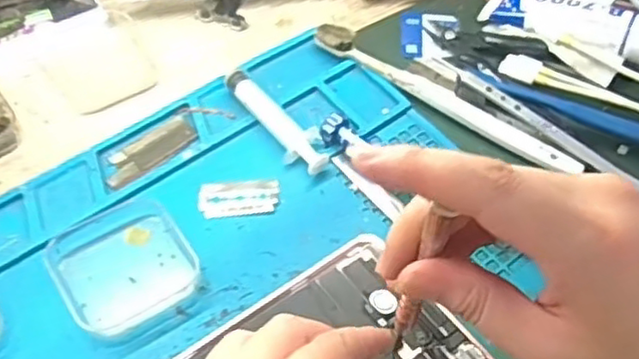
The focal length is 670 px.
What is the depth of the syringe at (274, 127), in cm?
38.7
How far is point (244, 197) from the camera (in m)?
0.365
